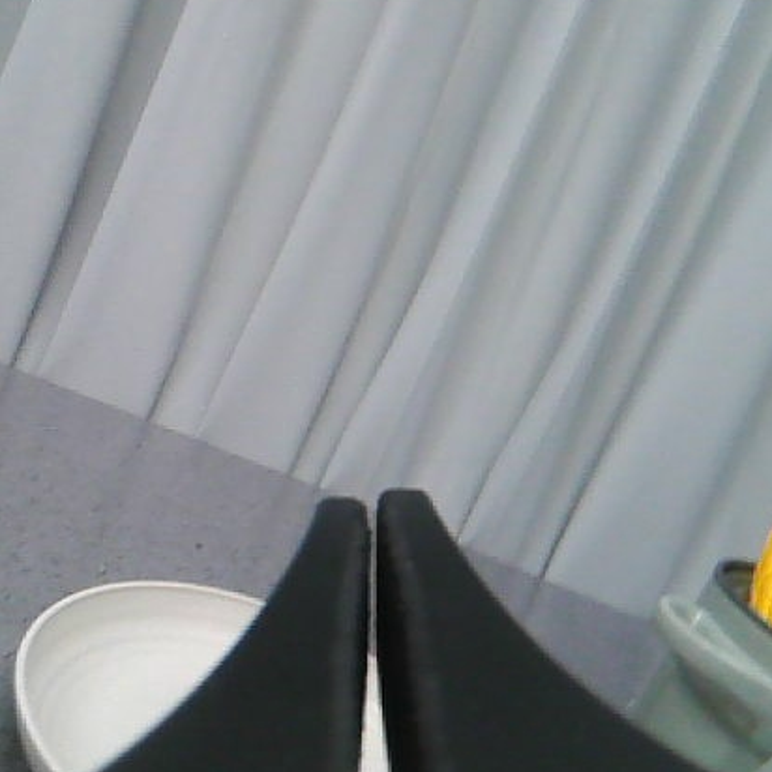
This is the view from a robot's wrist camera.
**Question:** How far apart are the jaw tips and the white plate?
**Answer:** It's 313 millimeters.

